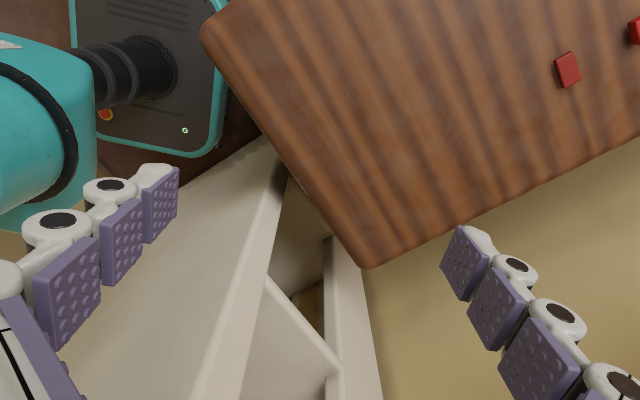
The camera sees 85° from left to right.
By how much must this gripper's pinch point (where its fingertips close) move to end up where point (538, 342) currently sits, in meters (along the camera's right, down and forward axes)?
(0.060, 0.030, -0.054)

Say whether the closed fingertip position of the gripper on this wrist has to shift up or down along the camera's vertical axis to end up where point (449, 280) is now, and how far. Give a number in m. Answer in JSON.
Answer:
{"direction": "down", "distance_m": 0.025}

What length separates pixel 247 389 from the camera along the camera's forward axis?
2.093 ft

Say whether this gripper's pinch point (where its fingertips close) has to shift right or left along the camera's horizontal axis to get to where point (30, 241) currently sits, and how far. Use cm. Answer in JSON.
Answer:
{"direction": "left", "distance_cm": 6.9}

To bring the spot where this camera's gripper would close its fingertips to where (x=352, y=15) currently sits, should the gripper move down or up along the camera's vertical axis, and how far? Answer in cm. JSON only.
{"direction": "up", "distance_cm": 28.1}

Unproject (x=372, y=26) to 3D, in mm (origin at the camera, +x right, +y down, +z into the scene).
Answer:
(79, -260, 527)

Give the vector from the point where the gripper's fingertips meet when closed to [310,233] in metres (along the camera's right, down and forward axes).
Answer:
(-0.027, 0.090, 0.882)

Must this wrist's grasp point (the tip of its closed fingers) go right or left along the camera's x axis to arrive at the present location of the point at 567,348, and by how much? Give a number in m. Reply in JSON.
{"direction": "right", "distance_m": 0.067}

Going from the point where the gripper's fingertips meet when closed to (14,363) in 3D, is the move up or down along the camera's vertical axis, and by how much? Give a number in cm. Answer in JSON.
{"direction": "down", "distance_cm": 1.8}

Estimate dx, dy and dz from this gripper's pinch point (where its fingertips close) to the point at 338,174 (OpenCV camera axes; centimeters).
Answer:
(3.4, -5.4, 47.8)

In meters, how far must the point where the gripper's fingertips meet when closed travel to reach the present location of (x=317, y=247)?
0.912

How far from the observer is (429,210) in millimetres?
658

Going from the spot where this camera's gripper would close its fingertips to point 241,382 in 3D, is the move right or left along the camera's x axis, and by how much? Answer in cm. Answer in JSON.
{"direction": "left", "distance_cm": 8.3}

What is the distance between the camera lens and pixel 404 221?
668 millimetres

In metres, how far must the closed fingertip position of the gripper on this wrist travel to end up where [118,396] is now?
0.390

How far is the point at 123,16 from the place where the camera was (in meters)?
1.061

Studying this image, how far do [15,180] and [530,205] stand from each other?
110.7 cm

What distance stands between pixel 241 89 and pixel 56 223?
516 mm

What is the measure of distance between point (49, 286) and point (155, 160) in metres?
1.582

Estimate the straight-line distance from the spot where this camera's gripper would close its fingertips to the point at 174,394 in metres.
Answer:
0.291
